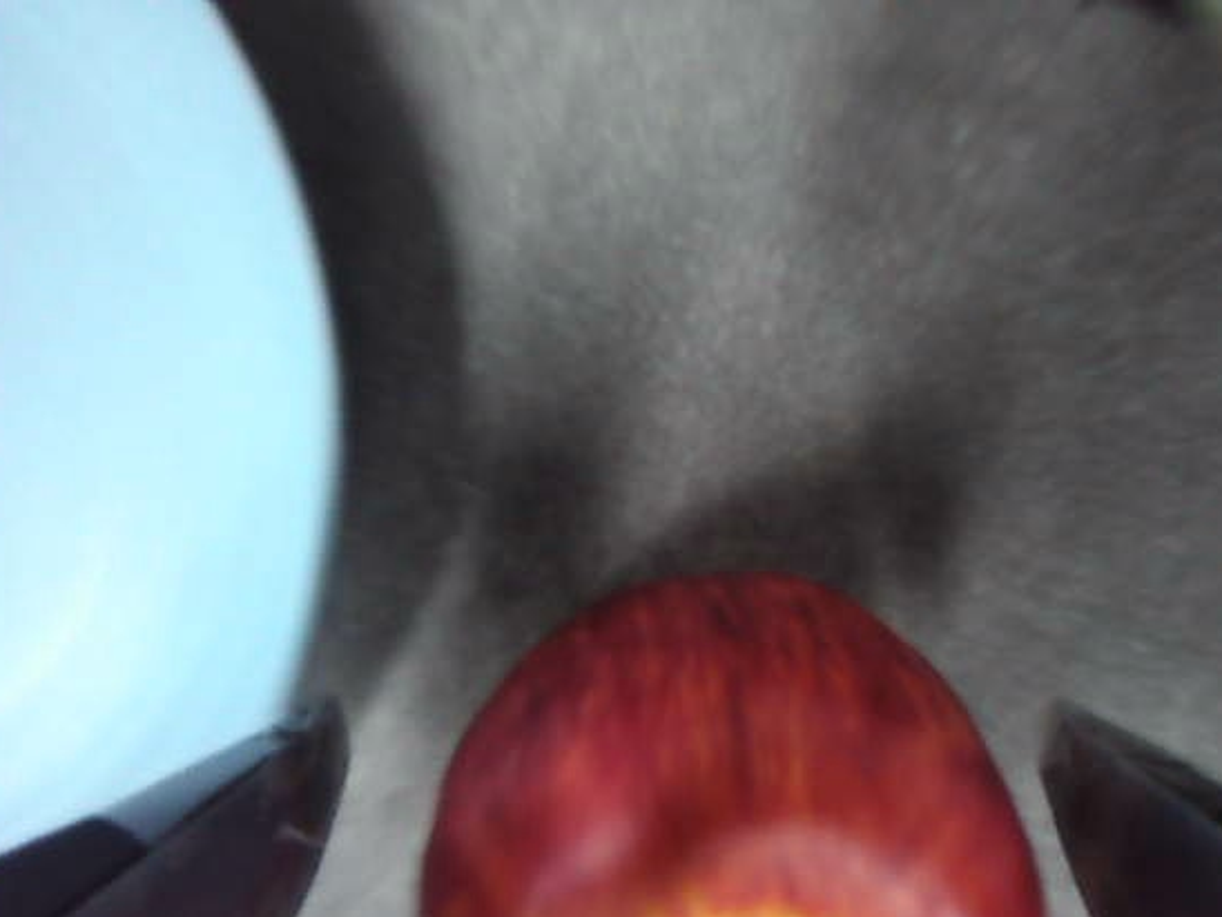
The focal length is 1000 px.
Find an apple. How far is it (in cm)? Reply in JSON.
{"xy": [739, 826], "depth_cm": 9.2}
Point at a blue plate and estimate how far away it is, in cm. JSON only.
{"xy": [128, 400], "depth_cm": 14.7}
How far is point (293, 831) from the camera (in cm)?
11.5
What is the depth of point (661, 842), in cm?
9.2
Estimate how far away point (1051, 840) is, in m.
0.161
